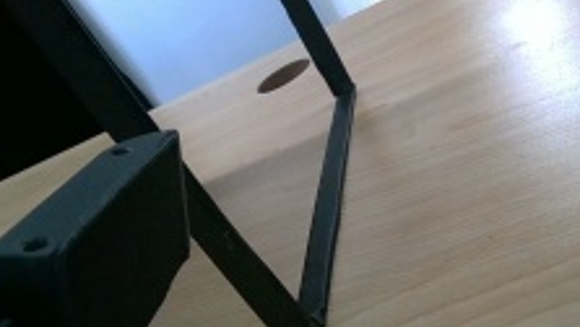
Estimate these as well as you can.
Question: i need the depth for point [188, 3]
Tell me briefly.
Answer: The camera is 187.0 cm from point [188, 3].

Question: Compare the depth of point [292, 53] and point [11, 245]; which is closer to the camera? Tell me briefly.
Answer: That's point [11, 245].

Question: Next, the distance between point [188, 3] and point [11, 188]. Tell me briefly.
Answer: Just about 134.4 cm.

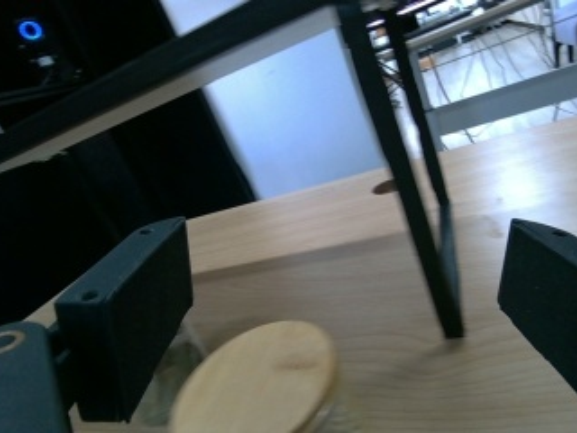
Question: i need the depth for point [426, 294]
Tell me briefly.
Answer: The camera is 28.5 cm from point [426, 294].

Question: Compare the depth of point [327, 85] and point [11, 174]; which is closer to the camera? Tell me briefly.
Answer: That's point [11, 174].

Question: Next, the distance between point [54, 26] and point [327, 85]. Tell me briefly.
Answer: Just about 109.5 cm.

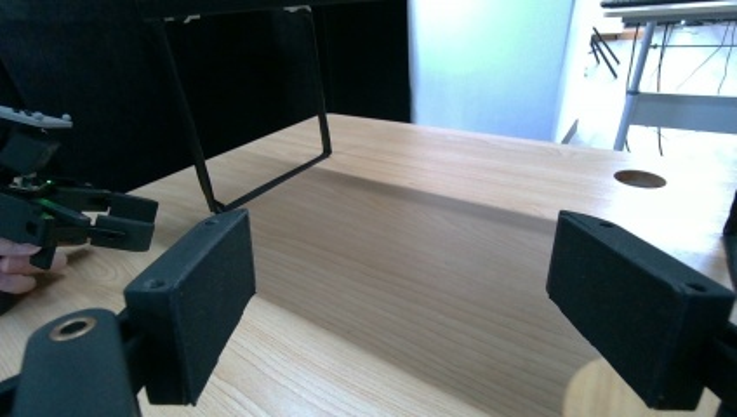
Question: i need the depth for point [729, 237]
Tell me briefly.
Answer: The camera is 32.0 cm from point [729, 237].

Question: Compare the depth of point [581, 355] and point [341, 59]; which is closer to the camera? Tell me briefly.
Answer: That's point [581, 355].

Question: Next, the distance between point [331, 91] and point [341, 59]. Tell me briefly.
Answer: Just about 13.8 cm.

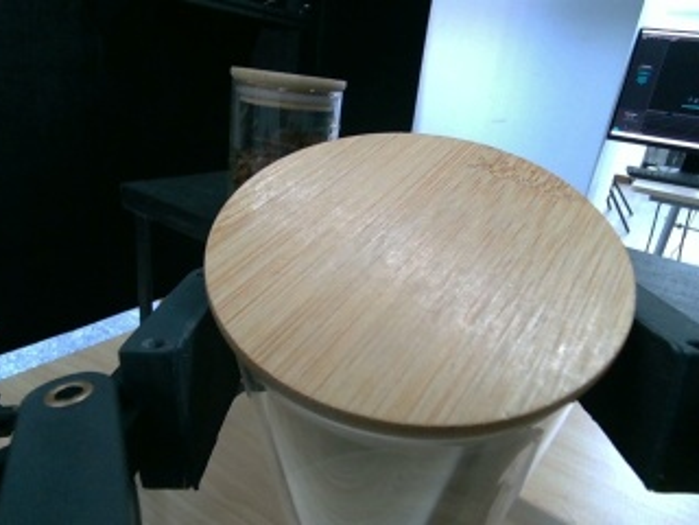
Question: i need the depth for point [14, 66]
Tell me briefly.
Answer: The camera is 98.6 cm from point [14, 66].

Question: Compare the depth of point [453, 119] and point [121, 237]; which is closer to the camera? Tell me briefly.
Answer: That's point [121, 237].

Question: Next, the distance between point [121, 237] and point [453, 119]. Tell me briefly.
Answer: Just about 125.2 cm.

